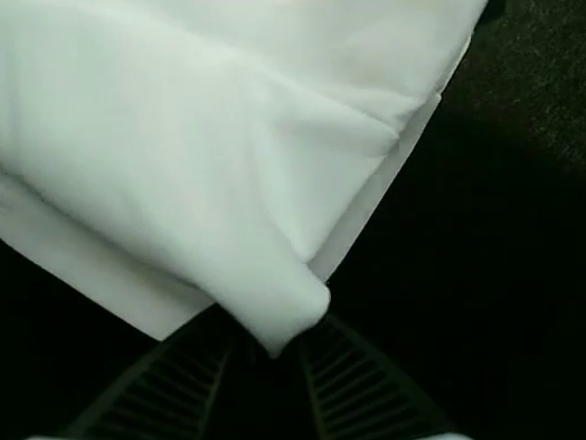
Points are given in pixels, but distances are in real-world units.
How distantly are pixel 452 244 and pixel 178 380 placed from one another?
106mm

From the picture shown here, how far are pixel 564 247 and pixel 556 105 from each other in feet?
0.158

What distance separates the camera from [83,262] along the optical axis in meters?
0.151

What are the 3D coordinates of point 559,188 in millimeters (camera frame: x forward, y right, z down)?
(172, 89, -10)

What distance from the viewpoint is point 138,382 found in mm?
99

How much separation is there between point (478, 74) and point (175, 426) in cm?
13.5

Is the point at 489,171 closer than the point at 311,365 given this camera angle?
No

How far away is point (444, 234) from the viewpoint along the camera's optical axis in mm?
171

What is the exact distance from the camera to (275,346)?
0.132 meters

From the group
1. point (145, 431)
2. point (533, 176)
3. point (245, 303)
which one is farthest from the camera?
point (533, 176)

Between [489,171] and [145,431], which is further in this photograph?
[489,171]

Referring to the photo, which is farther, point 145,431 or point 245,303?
point 245,303

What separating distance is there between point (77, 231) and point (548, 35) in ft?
0.512

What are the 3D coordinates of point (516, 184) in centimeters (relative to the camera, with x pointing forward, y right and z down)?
(17.0, 7.4, -1.2)

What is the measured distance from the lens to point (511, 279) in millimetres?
177

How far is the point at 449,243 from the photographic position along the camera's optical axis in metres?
0.172

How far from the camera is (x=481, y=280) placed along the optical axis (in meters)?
0.176

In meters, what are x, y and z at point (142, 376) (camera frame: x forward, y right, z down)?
(0.101, -0.030, 0.031)

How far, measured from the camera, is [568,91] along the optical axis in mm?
166

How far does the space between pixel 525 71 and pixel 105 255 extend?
14.2 cm

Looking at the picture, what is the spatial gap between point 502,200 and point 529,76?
40mm

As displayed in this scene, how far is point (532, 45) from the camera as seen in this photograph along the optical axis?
0.161 meters

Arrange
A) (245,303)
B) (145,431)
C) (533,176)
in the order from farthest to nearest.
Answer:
(533,176) > (245,303) > (145,431)
